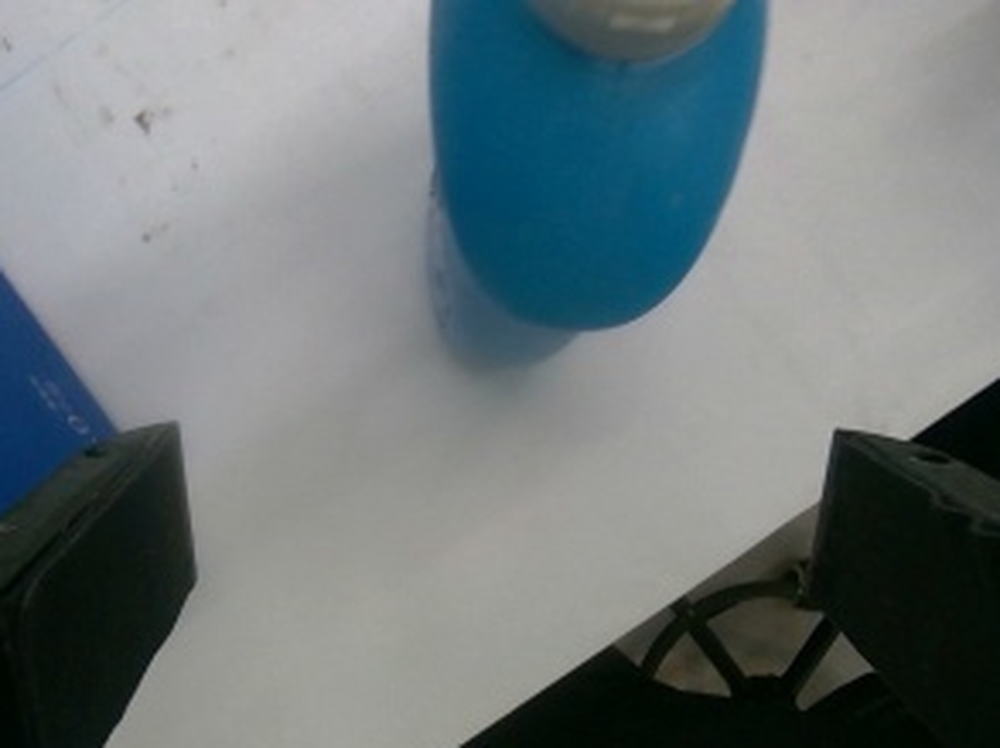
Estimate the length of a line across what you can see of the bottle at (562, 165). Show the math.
True span ≈ 4.7 cm
Endpoints: (435, 165), (735, 165)
Span in pixels = 735 - 435 = 300 px
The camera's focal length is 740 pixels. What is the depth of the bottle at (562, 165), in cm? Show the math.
Depth = focal length · true span / span in pixels = 740 · 4.7 / 300 = 11.6 cm
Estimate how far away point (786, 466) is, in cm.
27.6
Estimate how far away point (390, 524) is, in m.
0.28
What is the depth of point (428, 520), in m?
0.28
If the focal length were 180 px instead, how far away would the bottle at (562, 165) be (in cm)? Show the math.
Depth = focal length · true span / span in pixels = 180 · 4.7 / 300 = 2.8 cm
